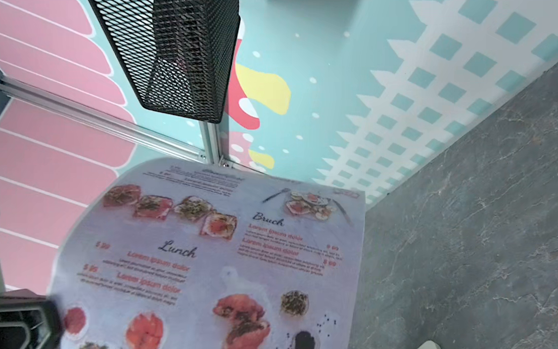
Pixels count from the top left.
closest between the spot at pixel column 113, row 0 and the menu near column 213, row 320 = The menu near column 213, row 320.
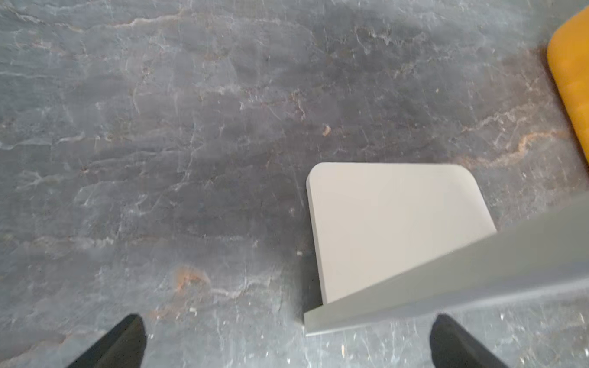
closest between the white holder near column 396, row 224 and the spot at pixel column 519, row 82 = The white holder near column 396, row 224.
